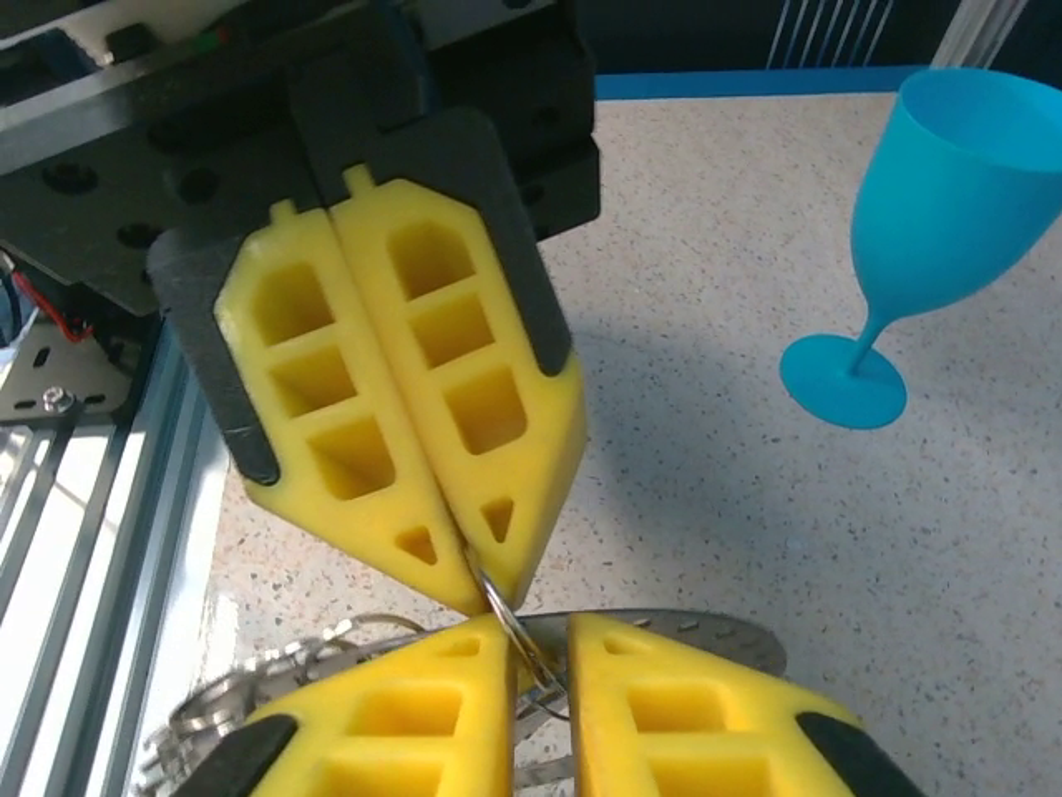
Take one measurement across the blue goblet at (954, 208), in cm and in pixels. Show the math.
Actual size ≈ 18.2 cm
Endpoints: (858, 427), (1012, 76)
Size in pixels = √((1012 − 858)² + (427 − 76)²) = 383 px
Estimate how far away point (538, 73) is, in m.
0.12
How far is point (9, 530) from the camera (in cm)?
30.8
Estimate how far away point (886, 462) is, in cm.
35.5
